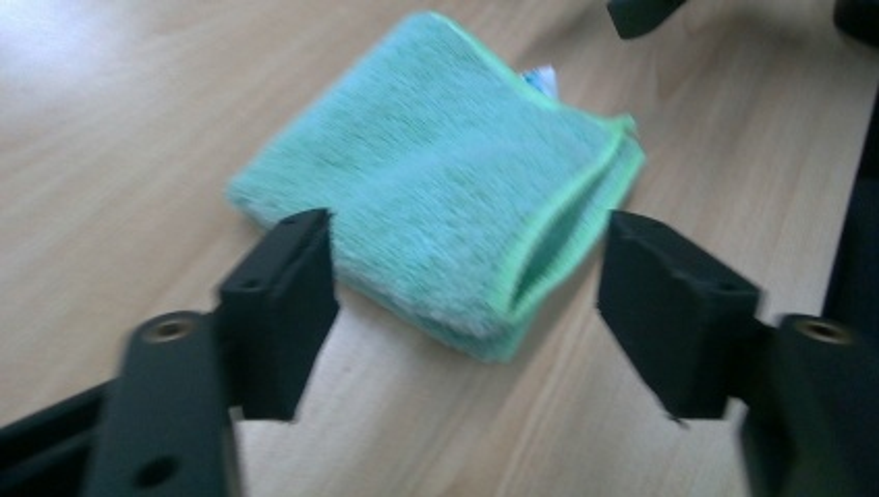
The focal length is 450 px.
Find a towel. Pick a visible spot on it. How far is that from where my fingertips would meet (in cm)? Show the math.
Where the fingertips would meet: at (459, 229), depth ~ 10.8 cm
Towel: at (467, 177), depth ~ 18.8 cm
Ahead = object depth - fingertip depth = 18.8 - 10.8 = 8.0 cm
Right of the fingertips ~ 0.7 cm
Down from the fingertips ~ -2.5 cm
Distance = sqrt(ahead**2 + right**2 + down**2) = sqrt(8.0**2 + 0.7**2 + (-2.5)**2) = 8.4 cm
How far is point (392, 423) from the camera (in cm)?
15.9
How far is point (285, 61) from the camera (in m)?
0.23
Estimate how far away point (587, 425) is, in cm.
16.4
